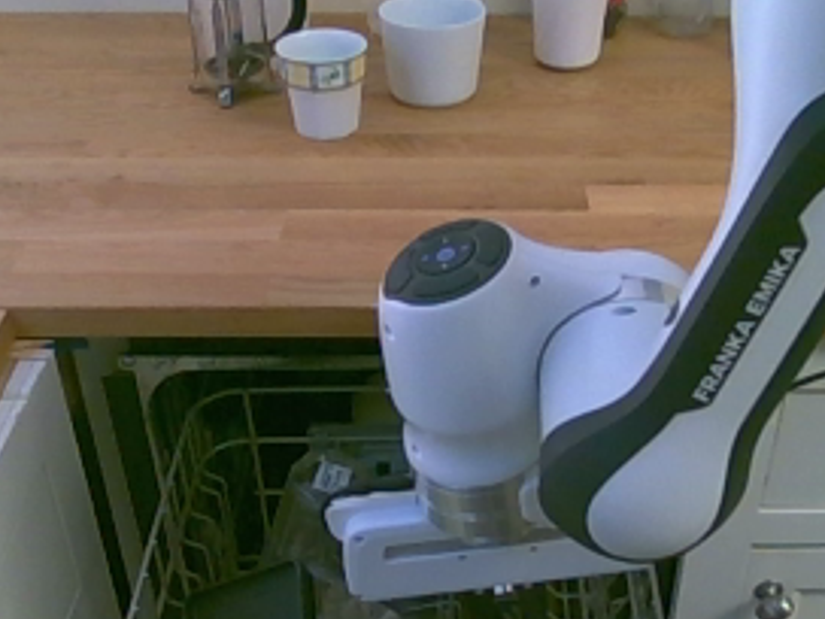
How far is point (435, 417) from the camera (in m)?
0.643
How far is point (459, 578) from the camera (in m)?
0.771
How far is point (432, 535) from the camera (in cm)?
74.3
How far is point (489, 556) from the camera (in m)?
0.757
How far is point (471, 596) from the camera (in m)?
0.795
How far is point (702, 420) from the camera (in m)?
0.548
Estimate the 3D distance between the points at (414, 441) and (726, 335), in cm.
21.5
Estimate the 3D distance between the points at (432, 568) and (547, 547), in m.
0.074
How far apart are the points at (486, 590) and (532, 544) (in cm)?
5.8
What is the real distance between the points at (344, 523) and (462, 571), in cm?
8.3
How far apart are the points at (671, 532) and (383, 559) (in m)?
0.236
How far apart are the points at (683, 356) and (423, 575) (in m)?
0.292
